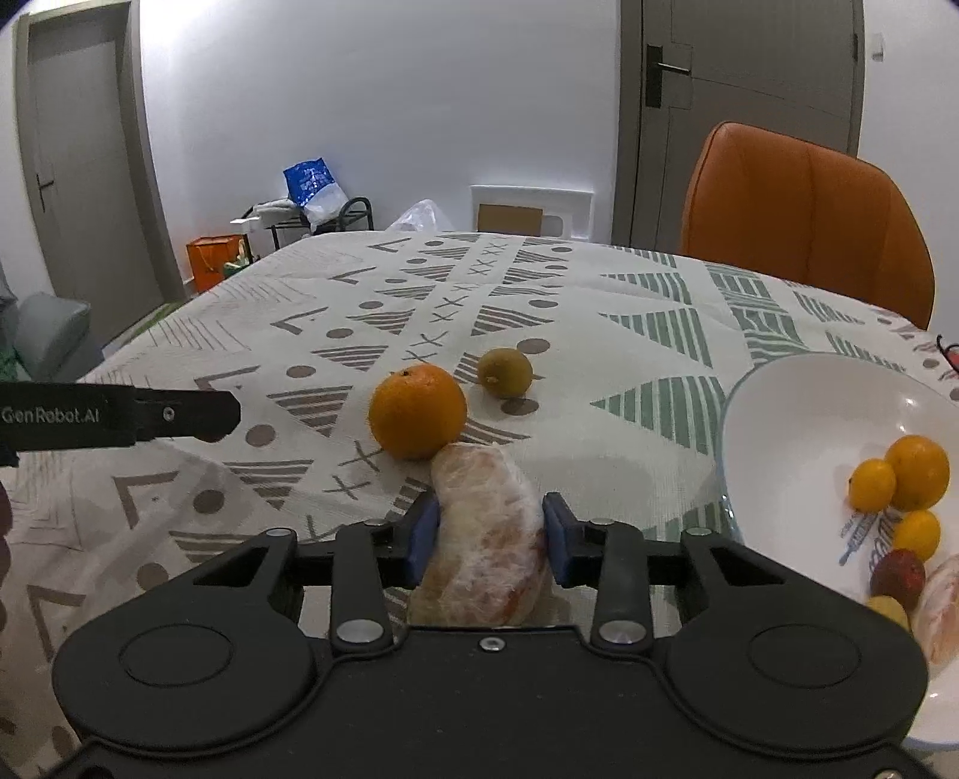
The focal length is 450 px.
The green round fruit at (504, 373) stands 0.020 meters high.
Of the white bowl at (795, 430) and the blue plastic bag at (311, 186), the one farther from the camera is the blue plastic bag.
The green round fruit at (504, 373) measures 0.027 meters across.
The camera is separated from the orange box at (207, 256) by 1.974 meters.
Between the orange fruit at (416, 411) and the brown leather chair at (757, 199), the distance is 0.610 meters.
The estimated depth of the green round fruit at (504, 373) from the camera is 0.219 meters.
